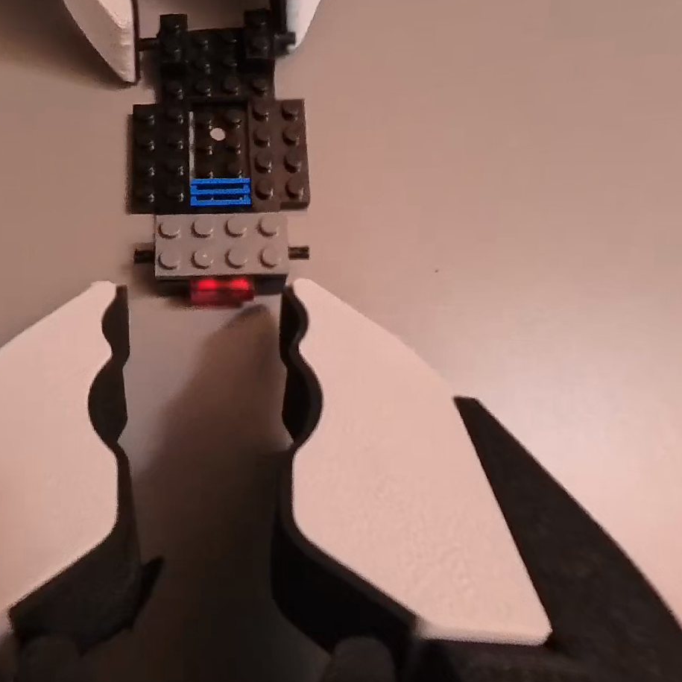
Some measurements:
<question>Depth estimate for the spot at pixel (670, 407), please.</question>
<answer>About 171 mm.</answer>
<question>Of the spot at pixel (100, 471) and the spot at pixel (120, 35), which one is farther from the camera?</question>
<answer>The spot at pixel (120, 35).</answer>
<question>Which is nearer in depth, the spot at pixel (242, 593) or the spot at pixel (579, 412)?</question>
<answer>The spot at pixel (242, 593).</answer>
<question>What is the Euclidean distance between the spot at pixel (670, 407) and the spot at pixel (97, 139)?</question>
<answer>About 165 mm.</answer>
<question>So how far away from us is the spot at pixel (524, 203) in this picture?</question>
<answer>About 178 mm.</answer>
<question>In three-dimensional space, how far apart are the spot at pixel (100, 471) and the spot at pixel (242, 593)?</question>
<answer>About 77 mm.</answer>
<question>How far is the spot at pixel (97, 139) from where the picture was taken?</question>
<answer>About 159 mm.</answer>
